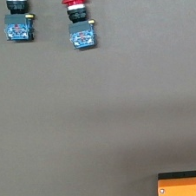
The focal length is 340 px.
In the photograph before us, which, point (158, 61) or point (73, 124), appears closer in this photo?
point (158, 61)

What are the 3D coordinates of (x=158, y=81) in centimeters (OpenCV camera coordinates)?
(10.1, -2.7, 55.4)

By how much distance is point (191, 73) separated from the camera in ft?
1.780

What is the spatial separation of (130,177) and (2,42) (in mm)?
310

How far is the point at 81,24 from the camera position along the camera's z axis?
0.534 meters

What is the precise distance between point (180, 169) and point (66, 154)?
0.650ft

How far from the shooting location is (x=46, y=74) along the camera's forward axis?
585mm

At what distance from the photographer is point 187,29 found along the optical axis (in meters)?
0.534

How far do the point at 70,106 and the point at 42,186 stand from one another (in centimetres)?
15.3

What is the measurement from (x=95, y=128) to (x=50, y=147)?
8.5 cm

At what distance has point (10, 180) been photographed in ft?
2.045

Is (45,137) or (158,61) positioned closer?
(158,61)

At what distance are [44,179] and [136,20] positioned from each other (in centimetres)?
31.6

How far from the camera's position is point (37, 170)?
24.11 inches

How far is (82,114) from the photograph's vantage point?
1.917 feet

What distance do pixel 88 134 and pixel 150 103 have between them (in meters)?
0.120

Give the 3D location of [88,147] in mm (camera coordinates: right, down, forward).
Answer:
(-15, 86, 592)

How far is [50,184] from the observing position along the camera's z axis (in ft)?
2.009

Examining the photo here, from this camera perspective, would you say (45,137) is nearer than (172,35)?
No

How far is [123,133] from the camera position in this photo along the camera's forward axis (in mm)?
577

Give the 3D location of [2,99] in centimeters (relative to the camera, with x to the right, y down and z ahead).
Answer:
(-15.7, 0.2, 60.4)
